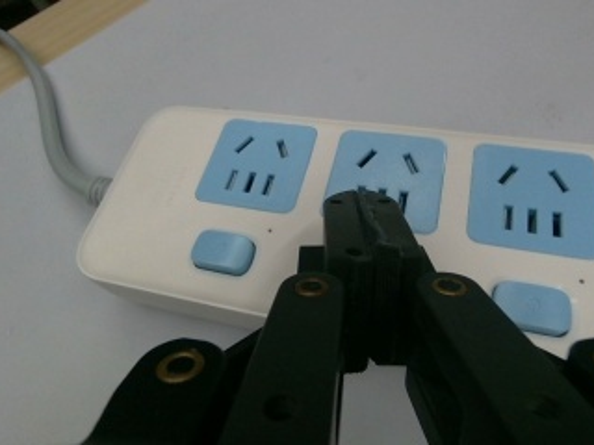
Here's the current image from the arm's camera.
How far from the camera would you say point 370,301 is?
1: 38 millimetres 2: 79 millimetres 3: 166 millimetres
=> 2
What is the true 3D distance from point 370,301 to point 49,212?
1: 51 millimetres 2: 89 millimetres 3: 157 millimetres
=> 3
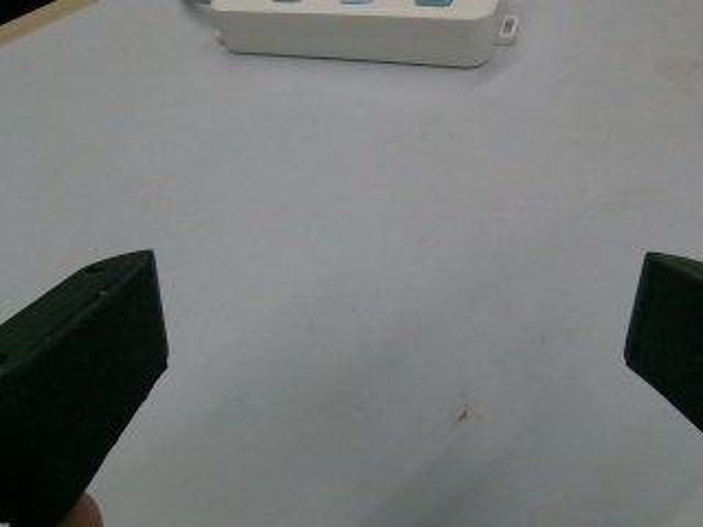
How far from the camera would you say point 216,97 is?
1: 686 millimetres 2: 1084 millimetres 3: 275 millimetres 4: 434 millimetres
=> 3
What is the true 3D distance from point 319,427 to point 71,91?
1: 462 millimetres 2: 276 millimetres
=> 2
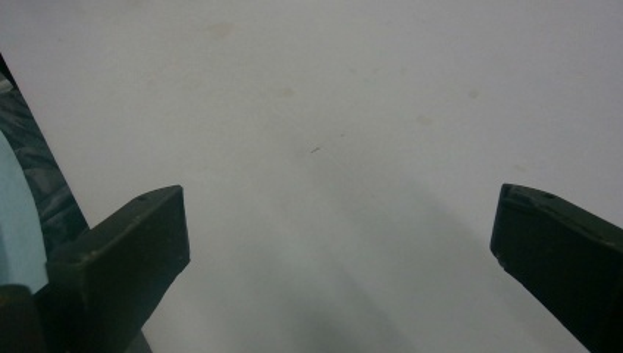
How far from the camera would you say point 281,40 is?
1: 153 millimetres 2: 243 millimetres
=> 2
What is the true 3D distance from point 253,147 to point 545,21?
1: 251 millimetres 2: 123 millimetres 3: 514 millimetres 4: 60 millimetres
=> 1
